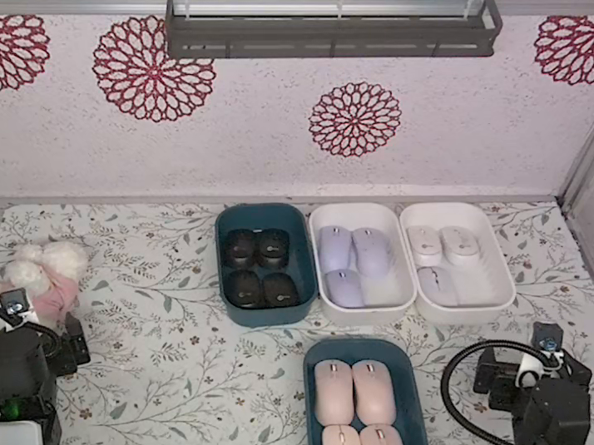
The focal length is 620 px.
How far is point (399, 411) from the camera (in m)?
0.939
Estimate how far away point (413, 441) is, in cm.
88.8
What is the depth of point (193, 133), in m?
1.163
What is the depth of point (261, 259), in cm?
112.0
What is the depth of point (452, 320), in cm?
105.8
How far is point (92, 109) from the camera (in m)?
1.114
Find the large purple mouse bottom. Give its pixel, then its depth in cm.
(374, 249), 112.3 cm
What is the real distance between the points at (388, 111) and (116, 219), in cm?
55.7
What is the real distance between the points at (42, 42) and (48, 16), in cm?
5.0
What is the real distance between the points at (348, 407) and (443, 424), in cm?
14.8
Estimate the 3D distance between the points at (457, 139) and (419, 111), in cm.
10.3
